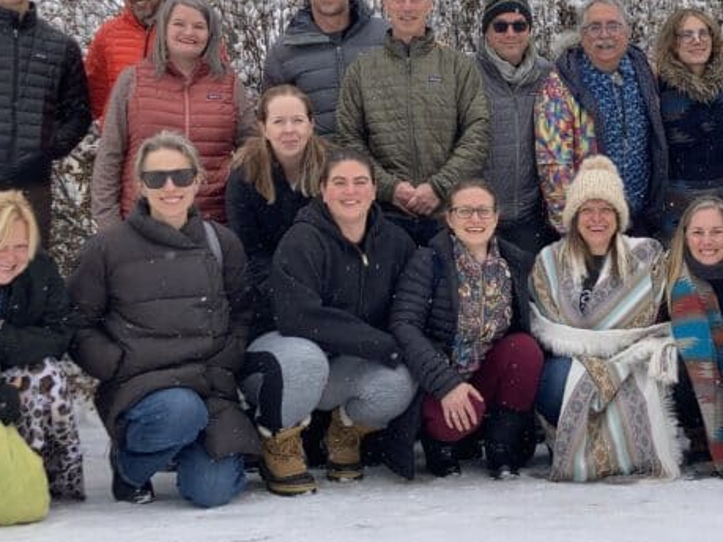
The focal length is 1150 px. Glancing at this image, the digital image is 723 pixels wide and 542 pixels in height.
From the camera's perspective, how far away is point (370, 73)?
16.4 feet

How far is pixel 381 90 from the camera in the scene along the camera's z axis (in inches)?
196

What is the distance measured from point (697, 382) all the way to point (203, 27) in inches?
98.2

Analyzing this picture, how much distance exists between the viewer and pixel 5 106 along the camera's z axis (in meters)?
5.14

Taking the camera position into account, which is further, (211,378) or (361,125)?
(361,125)

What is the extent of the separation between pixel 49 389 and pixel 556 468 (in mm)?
1856

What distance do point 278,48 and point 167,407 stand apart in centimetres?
189

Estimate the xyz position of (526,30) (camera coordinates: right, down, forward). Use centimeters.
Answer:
(75, -110, 515)

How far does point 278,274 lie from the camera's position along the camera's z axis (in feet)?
14.5

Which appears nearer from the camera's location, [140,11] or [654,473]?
[654,473]

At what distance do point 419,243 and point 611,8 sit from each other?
1354 millimetres

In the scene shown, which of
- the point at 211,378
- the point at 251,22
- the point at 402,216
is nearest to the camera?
the point at 211,378

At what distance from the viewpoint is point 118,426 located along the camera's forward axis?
163 inches

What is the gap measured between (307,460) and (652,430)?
4.79 ft

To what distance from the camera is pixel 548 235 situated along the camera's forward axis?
5127 mm

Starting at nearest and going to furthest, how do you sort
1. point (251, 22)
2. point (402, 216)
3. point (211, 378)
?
point (211, 378) < point (402, 216) < point (251, 22)

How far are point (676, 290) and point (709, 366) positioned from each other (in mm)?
331

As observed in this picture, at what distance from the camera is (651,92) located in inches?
196

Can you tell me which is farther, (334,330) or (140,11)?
(140,11)

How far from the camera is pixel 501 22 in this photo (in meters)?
5.12

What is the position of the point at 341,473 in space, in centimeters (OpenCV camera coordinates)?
(-7, 78, 457)

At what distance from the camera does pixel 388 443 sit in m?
4.62

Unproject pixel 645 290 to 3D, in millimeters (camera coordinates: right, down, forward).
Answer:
(1121, 82, 4467)
